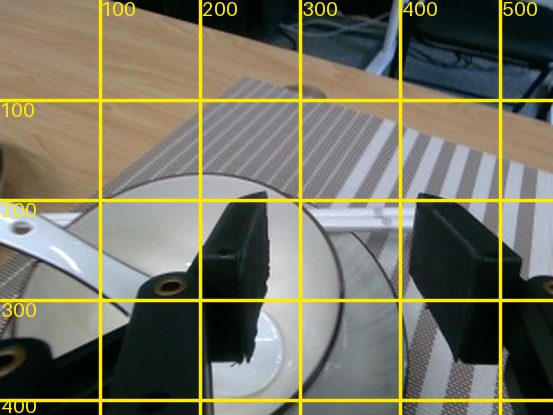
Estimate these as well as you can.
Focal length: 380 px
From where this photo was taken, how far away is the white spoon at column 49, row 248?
Approximately 14.7cm.
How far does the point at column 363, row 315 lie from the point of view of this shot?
Approximately 18.2cm.
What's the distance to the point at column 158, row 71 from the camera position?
Approximately 39.2cm.
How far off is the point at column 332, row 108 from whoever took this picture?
Approximately 35.2cm.
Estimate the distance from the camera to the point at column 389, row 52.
Approximately 164.5cm.
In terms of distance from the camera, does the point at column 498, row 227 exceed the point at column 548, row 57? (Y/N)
N.
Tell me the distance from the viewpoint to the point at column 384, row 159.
Approximately 30.1cm.
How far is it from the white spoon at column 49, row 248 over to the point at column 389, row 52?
Approximately 176.1cm.
